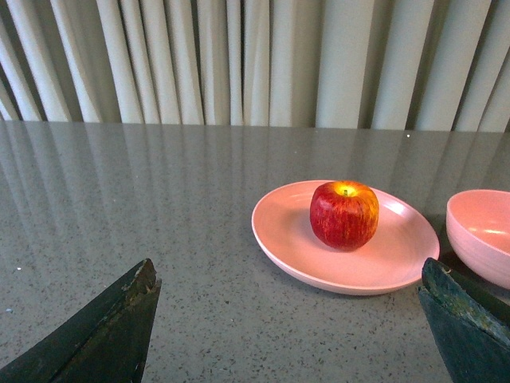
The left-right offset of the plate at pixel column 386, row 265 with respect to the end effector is 12.4 centimeters right.
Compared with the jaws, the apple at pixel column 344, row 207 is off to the right.
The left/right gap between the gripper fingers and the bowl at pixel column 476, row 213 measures 24.2 centimeters right.
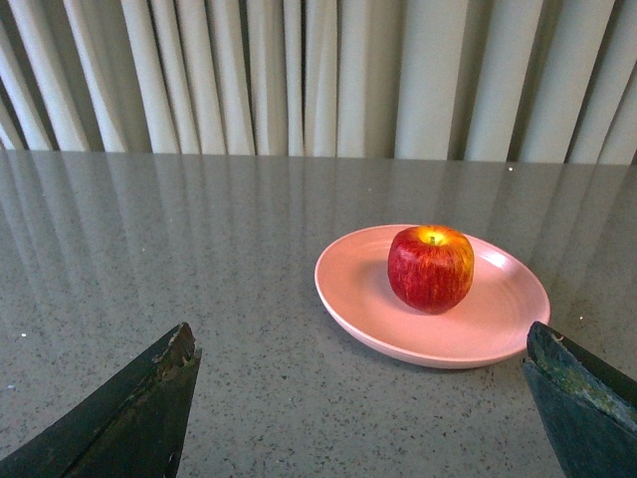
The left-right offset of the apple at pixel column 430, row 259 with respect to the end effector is 7.7 centimeters right.
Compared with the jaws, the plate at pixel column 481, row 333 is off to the right.
